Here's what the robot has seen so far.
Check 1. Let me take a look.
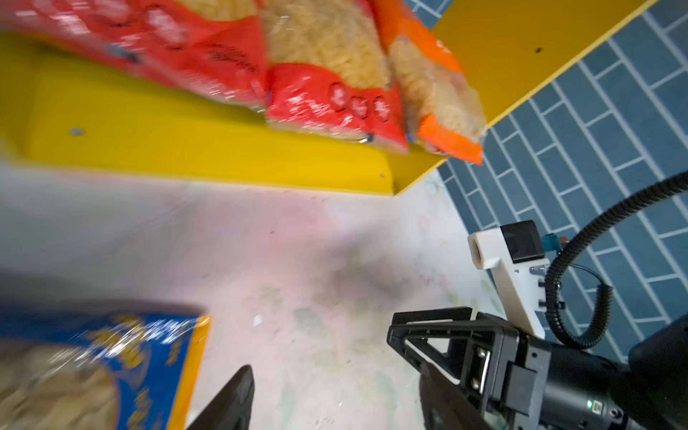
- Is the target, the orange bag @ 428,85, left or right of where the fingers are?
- Right.
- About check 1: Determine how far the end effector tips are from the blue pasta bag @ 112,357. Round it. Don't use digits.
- Twenty centimetres.
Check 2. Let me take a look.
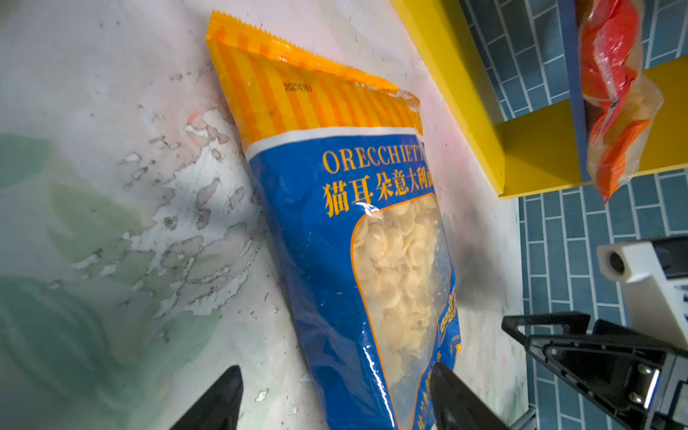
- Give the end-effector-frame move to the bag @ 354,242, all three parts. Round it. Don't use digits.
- One centimetre right, then three centimetres up, then five centimetres forward.
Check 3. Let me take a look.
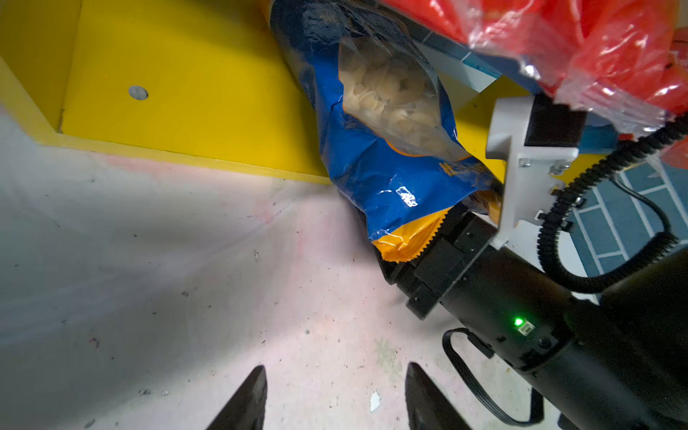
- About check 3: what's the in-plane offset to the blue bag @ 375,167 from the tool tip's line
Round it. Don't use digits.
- Two centimetres right, then six centimetres up.
